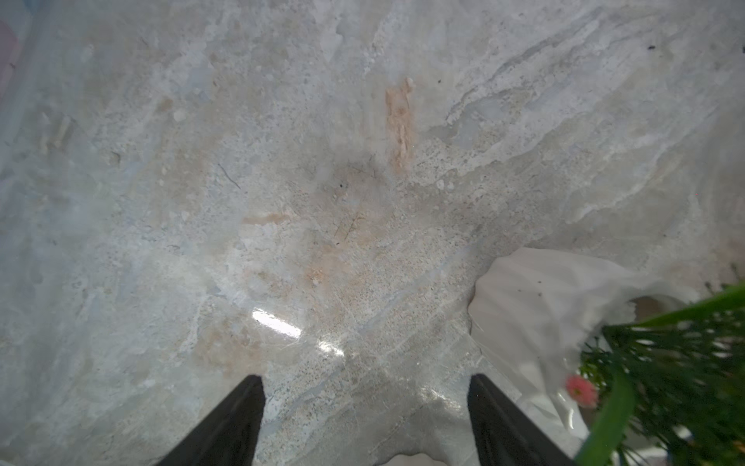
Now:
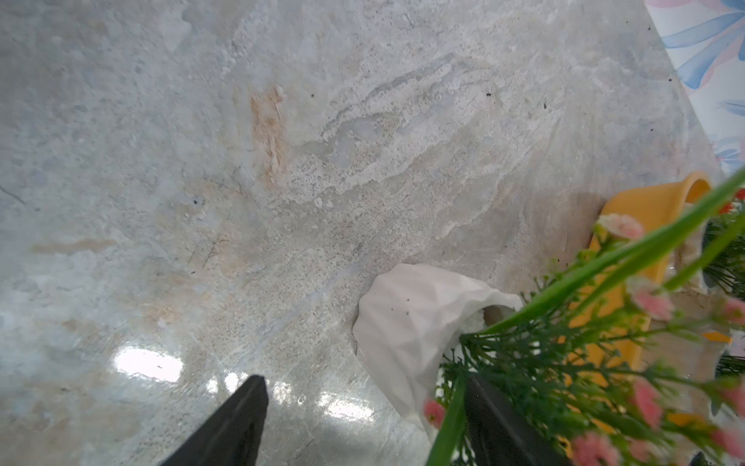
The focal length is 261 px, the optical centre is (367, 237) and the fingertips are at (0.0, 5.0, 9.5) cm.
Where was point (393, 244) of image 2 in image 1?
[515, 227]
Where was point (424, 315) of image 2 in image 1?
[561, 298]
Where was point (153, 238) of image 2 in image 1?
[312, 214]
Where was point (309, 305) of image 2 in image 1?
[428, 281]
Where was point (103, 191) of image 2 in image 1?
[282, 178]
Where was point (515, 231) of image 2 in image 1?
[681, 217]
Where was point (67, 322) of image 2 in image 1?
[260, 273]
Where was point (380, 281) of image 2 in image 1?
[500, 264]
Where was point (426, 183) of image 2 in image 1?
[558, 161]
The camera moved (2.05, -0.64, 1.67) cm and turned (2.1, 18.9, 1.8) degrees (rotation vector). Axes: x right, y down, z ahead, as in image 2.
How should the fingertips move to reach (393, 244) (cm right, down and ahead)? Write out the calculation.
Match in image 1: (515, 227)
Lens distortion: small
Without the rotation = (515, 227) rotated by (-2.1, -18.9, -1.8) degrees = (416, 234)
Parallax in x = 416 − 393 = 23 px
Pixels from centre = 416 − 367 = 49 px
Depth = (focal length × move right − pixels from centre × move ahead) ÷ parallax = (261 × 2.05 − 49 × 1.67) ÷ 23 = (535.05 − 81.83) ÷ 23 = 453.22 ÷ 23 = 19.7 cm
Right of the camera = (x − centre x) × depth ÷ focal length = (393 − 367) × 19.7 ÷ 261 = 2.0 cm
Down from the camera = (y − centre y) × depth ÷ focal length = (244 − 237) × 19.7 ÷ 261 = 0.5 cm
From the fingertips = (right, down, depth) − fingertips = (2.0, 0.5, 19.7) − (0.0, 5.0, 9.5) = (2.0, -4.5, 10.2) cm
Between the fingers? no
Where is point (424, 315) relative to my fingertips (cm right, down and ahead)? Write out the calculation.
Match in image 1: (561, 298)
Lens distortion: small
Without the rotation = (561, 298) rotated by (-2.1, -18.9, -1.8) degrees = (453, 294)
Parallax in x = 453 − 424 = 29 px
Pixels from centre = 453 − 367 = 86 px
Depth = (focal length × move right − pixels from centre × move ahead) ÷ parallax = (261 × 2.05 − 86 × 1.67) ÷ 29 = (535.05 − 143.62) ÷ 29 = 391.43 ÷ 29 = 13.5 cm
Right of the camera ≈ 3.0 cm
Down from the camera ≈ 3.8 cm
From the fingertips = (right, down, depth) − fingertips = (3.0, 3.8, 13.5) − (0.0, 5.0, 9.5) = (3.0, -1.2, 4.0) cm
Between the fingers? no
